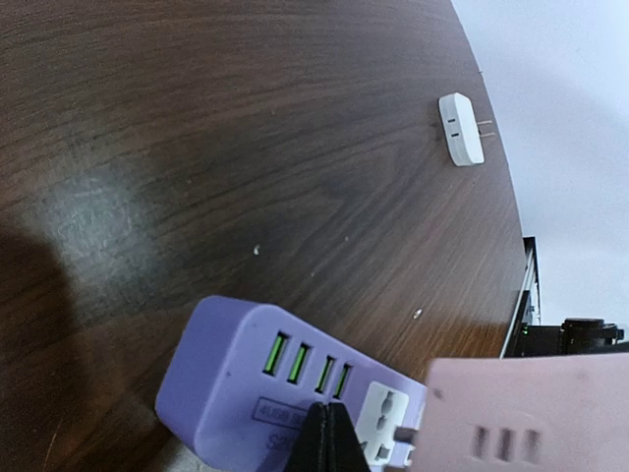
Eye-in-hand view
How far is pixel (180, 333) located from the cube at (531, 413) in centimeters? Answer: 10.1cm
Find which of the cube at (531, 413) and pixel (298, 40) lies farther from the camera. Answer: Pixel (298, 40)
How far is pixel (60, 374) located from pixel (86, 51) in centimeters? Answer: 9.9cm
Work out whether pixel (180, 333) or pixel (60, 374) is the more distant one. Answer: Pixel (180, 333)
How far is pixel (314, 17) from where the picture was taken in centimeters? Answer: 15.3cm
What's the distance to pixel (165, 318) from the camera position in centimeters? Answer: 9.5cm
